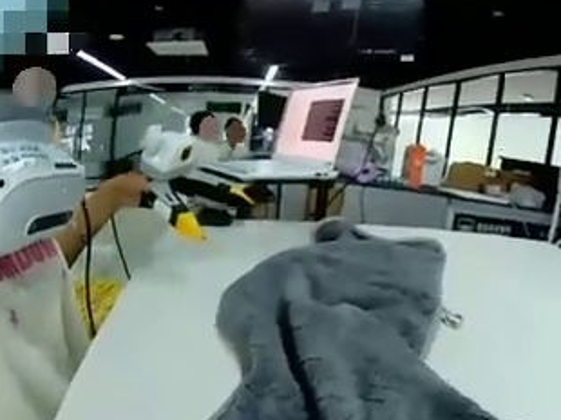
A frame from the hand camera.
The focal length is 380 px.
In camera coordinates, point (91, 160) has a depth of 6.3 m.
In the real scene, point (247, 11) and point (361, 183) are separated by 1.3 m, point to point.
A string stretched from point (545, 272) to point (91, 160) would measure 7.0 m.
Of point (464, 185) and point (375, 201), the lower depth value goes to point (375, 201).
The depth at point (361, 183) is 2.2 m.
Of point (545, 272) and point (247, 11), the one in front from the camera's view is point (545, 272).
The distance from point (375, 201) to point (464, 185) is 1.2 m.
